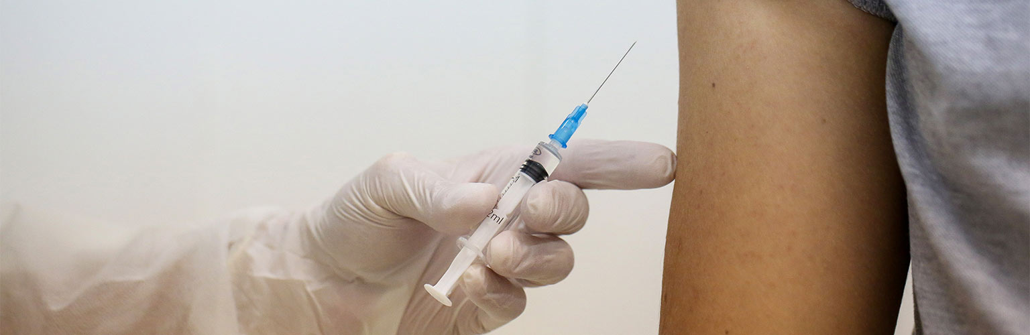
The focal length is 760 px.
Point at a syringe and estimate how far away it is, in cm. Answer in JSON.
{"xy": [512, 196], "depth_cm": 29.7}
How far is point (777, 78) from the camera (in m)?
0.238
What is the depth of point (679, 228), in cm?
24.9
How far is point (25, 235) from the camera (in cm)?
35.1
